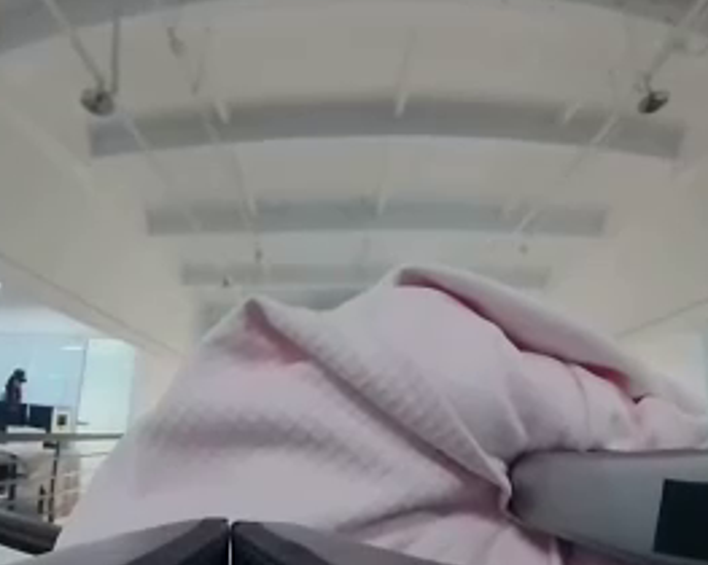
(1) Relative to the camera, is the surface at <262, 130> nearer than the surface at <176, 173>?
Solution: yes
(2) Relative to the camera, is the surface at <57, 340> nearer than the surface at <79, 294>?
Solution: no
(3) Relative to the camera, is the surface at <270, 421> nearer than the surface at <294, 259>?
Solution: yes
